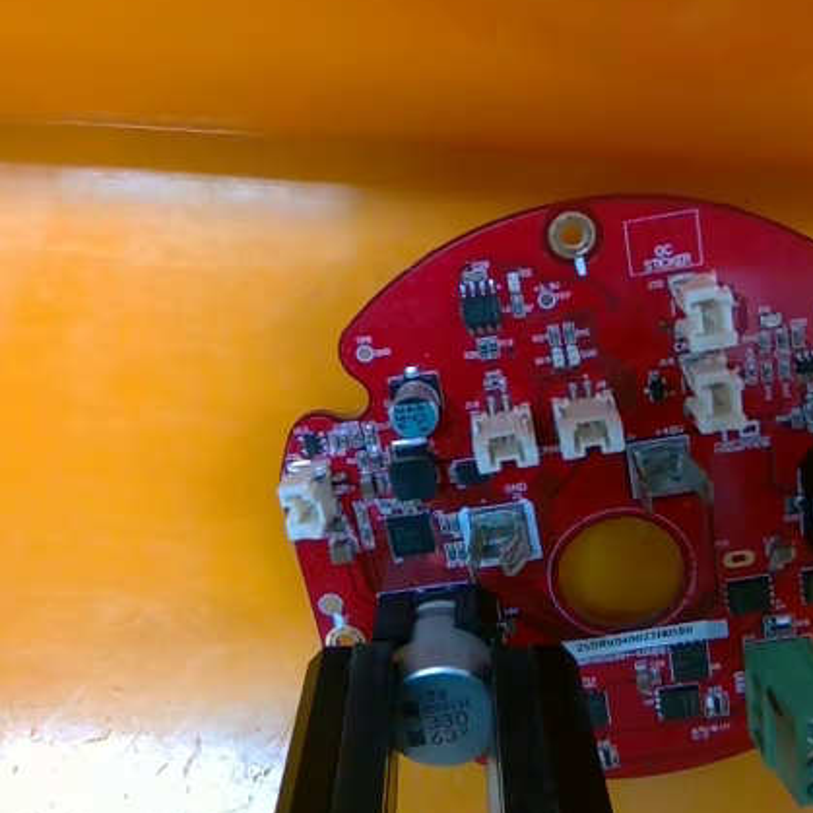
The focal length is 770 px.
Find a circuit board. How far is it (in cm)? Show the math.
Location: (505, 394)
Endpoints: (282, 486), (798, 486)
Size in pixels = 798 − 282 = 516 px
Physical size ≈ 7.1 cm
Depth = focal length × physical size ÷ size in pixels = 770 × 7.1 ÷ 516 = 10.6 cm
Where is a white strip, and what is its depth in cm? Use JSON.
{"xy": [689, 631], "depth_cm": 11.1}
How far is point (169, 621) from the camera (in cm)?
11.5
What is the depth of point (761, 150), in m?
0.095
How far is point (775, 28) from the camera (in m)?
0.056
